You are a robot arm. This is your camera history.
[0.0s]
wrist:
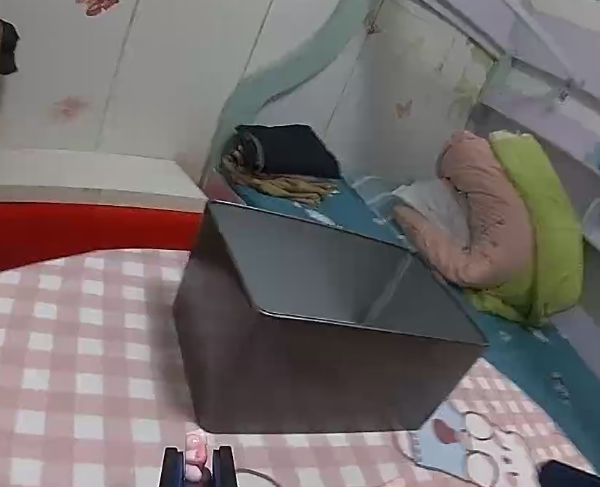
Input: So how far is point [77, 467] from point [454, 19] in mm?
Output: 2046 millimetres.
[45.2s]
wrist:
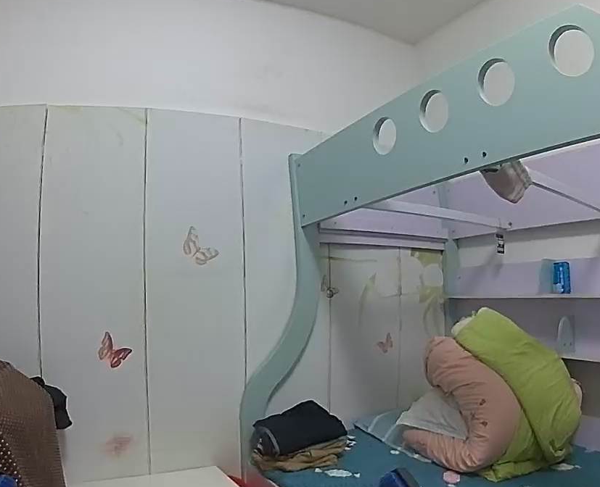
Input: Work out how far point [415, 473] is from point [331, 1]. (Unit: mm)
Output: 2311 millimetres.
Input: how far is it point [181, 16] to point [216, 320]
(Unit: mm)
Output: 1459 millimetres.
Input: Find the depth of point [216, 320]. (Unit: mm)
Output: 1747 millimetres.
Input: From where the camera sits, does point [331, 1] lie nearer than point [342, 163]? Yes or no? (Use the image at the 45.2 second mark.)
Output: No.
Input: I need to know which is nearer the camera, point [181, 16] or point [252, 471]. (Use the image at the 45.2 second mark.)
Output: Point [252, 471].
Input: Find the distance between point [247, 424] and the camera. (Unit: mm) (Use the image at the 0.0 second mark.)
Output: 187 millimetres.
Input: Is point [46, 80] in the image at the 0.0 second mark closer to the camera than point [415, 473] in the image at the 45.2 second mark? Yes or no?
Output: Yes.
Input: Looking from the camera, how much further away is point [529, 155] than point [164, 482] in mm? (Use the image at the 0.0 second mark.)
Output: 1380 millimetres.
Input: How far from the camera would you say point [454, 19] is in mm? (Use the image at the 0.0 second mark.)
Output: 1696 millimetres.
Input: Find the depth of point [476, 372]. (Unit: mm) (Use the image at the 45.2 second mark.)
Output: 1553 millimetres.
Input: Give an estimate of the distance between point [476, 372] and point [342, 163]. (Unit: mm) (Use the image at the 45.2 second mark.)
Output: 907 millimetres.
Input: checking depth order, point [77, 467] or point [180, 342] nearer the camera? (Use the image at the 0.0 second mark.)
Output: Point [77, 467].
